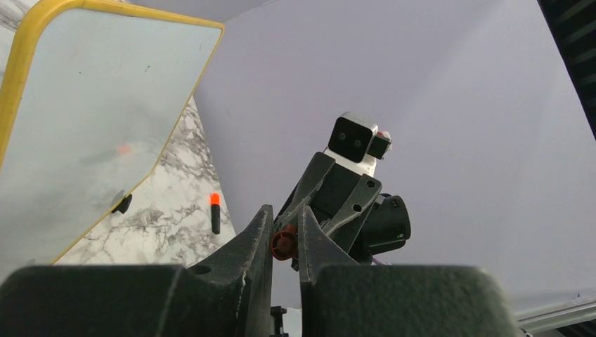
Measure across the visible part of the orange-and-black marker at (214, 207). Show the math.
Physical size ≈ 10.8 cm
Endpoints: (214, 193), (216, 234)
Size in the image = √((216 − 214)² + (234 − 193)²) = 41 px
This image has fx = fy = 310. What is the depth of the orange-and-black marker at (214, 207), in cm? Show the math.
Distance from the camera = focal length × physical size ÷ size in the image = 310 × 10.8 ÷ 41 = 81.7 cm
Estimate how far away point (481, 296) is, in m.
0.03
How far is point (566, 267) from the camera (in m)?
0.73
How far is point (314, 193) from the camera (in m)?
0.28
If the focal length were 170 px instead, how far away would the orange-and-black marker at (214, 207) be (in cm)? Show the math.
Distance from the camera = focal length × physical size ÷ size in the image = 170 × 10.8 ÷ 41 = 44.8 cm
